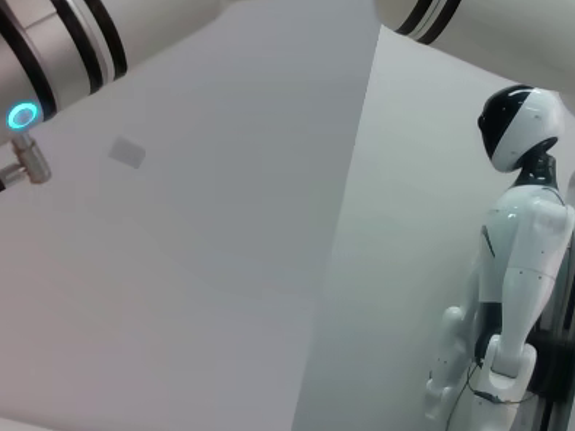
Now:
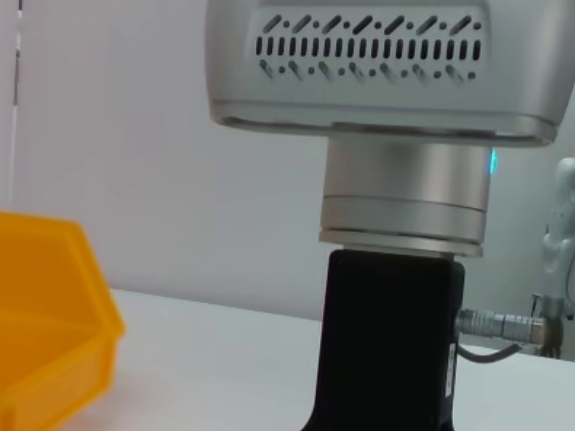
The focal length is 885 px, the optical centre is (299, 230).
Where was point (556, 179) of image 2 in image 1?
[442, 326]
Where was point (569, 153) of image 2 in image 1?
[456, 302]
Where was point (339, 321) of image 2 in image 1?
moved
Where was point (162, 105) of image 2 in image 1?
[55, 223]
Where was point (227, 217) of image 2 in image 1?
[110, 346]
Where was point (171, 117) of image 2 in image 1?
[63, 236]
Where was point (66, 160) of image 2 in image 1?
out of view
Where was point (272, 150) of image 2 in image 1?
[165, 281]
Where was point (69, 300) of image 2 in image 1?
out of view
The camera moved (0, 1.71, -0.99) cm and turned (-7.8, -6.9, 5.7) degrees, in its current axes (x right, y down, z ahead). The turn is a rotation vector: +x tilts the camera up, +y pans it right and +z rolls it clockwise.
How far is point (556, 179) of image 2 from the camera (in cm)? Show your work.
In image 1: (442, 326)
Lens distortion: small
Without the rotation = (442, 326) rotated by (7.8, 6.9, -5.7) degrees = (556, 186)
Disparity in y = 186 - 179 = 7 px, too small to triangulate
Depth by eye ≈ 225.9 cm
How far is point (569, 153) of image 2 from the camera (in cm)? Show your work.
In image 1: (456, 302)
Lens distortion: small
Without the rotation = (456, 302) rotated by (7.8, 6.9, -5.7) degrees = (569, 160)
Disparity in y = 160 - 153 = 7 px, too small to triangulate
Depth by eye ≈ 226.8 cm
